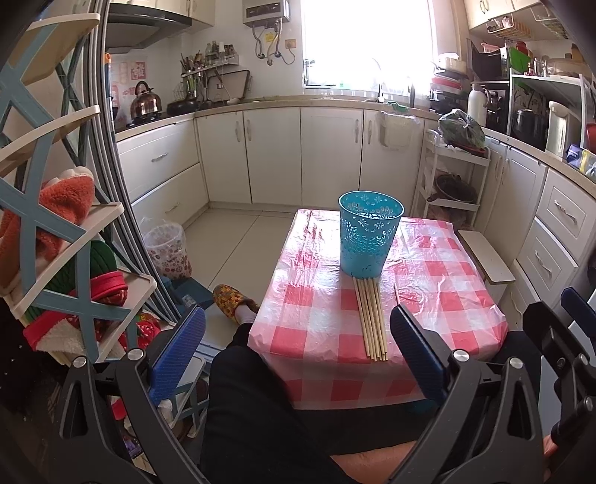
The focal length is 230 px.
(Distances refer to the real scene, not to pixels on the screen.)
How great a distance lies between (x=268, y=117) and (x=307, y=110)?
0.250 m

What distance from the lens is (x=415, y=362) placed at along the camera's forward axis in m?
0.079

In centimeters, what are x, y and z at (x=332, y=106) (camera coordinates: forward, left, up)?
(114.4, -20.4, 78.0)

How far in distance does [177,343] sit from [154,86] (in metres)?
2.194

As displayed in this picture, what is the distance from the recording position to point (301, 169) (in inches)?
55.57

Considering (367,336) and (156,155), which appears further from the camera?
(156,155)

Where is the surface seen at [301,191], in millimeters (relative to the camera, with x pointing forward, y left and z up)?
(1505, -36, 335)

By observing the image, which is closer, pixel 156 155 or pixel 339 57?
pixel 156 155

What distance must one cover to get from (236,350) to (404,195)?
4.418ft

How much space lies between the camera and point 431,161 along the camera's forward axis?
1.037 m

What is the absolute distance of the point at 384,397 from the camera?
1.156 feet

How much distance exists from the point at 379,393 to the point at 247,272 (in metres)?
0.929

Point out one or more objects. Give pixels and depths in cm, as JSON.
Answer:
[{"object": "blue basket", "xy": [368, 238], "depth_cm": 41.5}]

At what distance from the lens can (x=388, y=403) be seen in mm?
359

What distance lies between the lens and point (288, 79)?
4.997 feet

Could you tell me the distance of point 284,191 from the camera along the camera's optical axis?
5.029 feet

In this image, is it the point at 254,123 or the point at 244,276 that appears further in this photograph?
the point at 254,123

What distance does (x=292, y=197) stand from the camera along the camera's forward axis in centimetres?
154.8
